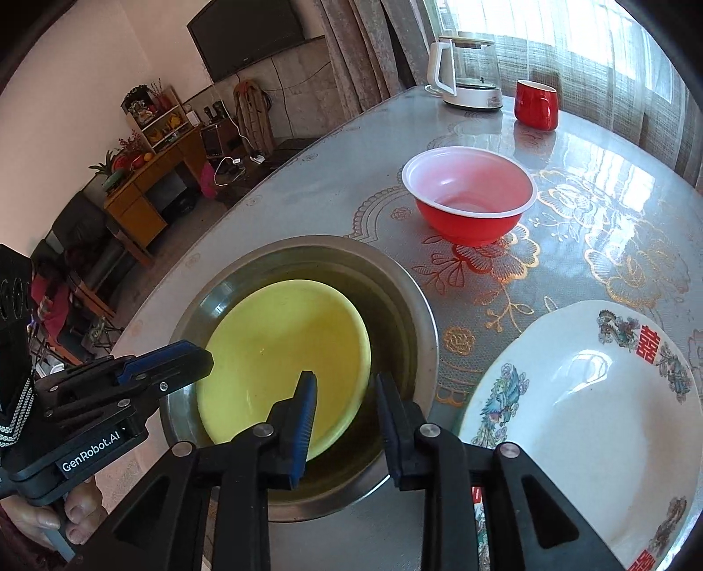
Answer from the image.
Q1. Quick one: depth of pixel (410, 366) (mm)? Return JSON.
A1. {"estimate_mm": 125}

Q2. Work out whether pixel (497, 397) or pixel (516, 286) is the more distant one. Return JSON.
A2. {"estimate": "pixel (516, 286)"}

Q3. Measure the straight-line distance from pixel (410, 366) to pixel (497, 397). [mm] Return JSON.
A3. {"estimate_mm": 45}

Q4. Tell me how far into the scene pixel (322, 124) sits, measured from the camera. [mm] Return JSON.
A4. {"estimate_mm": 1290}

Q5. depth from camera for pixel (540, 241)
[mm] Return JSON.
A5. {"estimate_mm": 199}

